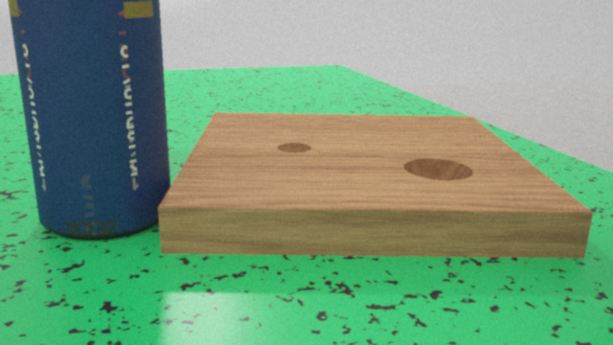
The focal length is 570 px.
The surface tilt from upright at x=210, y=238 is 0 degrees.
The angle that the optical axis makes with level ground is 19 degrees.
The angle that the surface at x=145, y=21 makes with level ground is 90 degrees.
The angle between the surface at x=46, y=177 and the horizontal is 90 degrees.
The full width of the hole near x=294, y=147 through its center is 0.02 metres.
